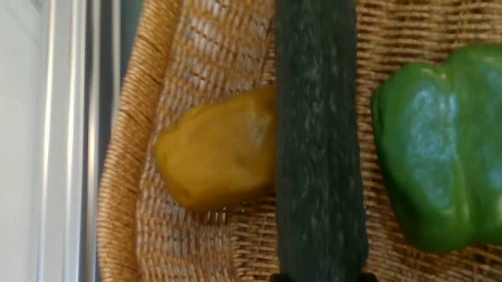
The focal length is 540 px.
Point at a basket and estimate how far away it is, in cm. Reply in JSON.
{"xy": [163, 258], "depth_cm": 31.7}
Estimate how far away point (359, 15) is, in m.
0.304
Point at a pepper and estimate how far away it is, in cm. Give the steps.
Position in the image: (447, 142)
Edges: (440, 65), (440, 252)
Size in the image = 252 - 65 = 187 px
Physical size: about 7.8 cm
Distance = focal length * physical size / size in the image = 540 * 7.8 / 187 = 22.5 cm
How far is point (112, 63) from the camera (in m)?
0.526
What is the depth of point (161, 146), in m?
0.295
